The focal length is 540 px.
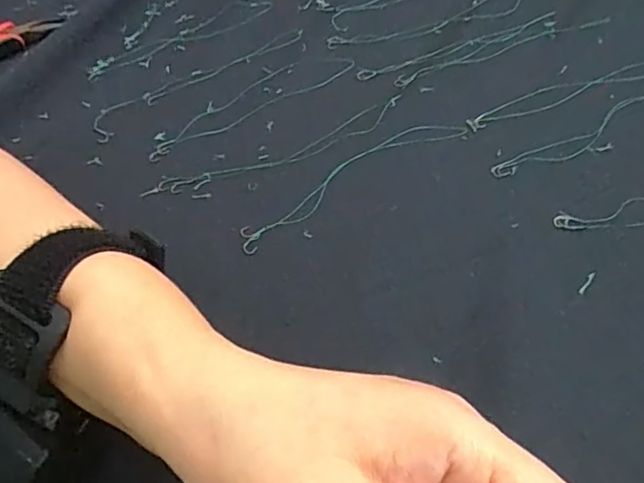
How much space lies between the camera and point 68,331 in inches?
7.03

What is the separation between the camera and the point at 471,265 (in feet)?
0.878

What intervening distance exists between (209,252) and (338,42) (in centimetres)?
19.7

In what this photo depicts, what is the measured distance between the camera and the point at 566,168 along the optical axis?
30.3 cm

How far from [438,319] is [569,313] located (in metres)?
0.060

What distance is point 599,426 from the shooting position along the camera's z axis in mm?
219

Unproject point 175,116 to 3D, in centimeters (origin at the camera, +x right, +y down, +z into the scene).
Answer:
(-9.5, -8.1, 35.0)

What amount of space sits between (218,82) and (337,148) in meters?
0.108

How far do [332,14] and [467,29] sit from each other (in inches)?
4.00

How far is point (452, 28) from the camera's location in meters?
0.392

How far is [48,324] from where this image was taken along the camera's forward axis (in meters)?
0.179

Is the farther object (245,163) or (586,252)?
(245,163)

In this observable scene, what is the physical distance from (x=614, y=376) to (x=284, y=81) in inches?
10.30

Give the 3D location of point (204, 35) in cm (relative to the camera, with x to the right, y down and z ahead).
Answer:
(-8.8, -15.5, 40.7)

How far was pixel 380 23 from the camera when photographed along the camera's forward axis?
0.400 metres

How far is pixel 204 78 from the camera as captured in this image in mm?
375

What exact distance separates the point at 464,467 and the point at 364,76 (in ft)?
0.921

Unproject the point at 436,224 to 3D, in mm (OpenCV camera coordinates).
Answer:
(60, -9, 284)

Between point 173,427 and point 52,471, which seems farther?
point 52,471

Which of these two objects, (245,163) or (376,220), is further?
(245,163)

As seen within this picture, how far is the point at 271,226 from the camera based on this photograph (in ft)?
0.953

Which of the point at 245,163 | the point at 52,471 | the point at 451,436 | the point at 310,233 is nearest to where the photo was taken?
the point at 451,436

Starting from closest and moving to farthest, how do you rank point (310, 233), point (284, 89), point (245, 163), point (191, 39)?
point (310, 233), point (245, 163), point (284, 89), point (191, 39)
